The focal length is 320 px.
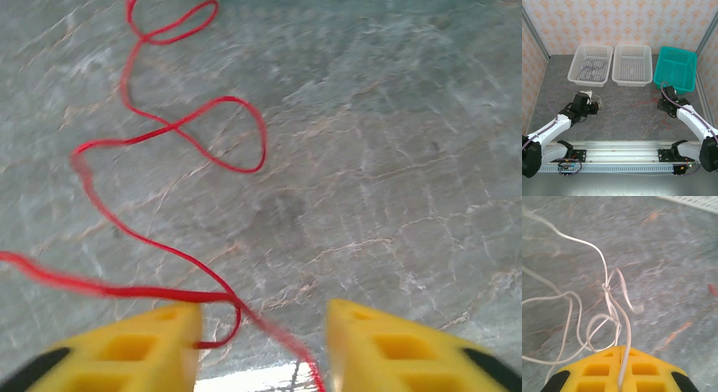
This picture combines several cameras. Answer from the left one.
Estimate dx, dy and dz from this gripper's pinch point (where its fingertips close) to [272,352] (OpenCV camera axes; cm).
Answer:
(0.4, 5.2, 7.9)

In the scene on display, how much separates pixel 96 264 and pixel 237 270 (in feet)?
0.26

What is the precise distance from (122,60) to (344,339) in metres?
0.19

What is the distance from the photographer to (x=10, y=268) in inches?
7.17

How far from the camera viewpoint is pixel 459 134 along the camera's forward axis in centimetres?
17.6

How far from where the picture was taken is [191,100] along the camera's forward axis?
0.18 m

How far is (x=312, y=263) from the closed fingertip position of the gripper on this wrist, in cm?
8.6

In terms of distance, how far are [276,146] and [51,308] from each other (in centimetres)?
15.8

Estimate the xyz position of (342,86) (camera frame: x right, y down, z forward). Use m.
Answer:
(0.044, -0.060, 0.181)

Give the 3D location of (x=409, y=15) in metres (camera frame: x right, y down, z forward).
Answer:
(0.083, -0.102, 0.182)

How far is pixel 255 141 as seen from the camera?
0.18 m

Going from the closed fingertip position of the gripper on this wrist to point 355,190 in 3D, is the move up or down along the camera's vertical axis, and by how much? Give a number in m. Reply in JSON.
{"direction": "up", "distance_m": 0.037}

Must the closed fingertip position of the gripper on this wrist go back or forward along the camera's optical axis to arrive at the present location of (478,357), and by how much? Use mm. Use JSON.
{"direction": "back", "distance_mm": 33}

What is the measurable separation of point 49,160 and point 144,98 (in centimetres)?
6.6

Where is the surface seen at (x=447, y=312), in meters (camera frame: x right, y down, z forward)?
(0.099, 0.064, 0.170)

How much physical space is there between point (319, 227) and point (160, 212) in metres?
0.09

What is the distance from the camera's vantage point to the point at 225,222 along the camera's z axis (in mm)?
179

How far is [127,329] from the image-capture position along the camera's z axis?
2.80 inches

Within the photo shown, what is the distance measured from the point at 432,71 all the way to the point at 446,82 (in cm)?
1.0

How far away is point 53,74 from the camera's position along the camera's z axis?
189 mm

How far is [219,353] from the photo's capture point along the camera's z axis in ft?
0.57

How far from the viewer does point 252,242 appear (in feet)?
0.58
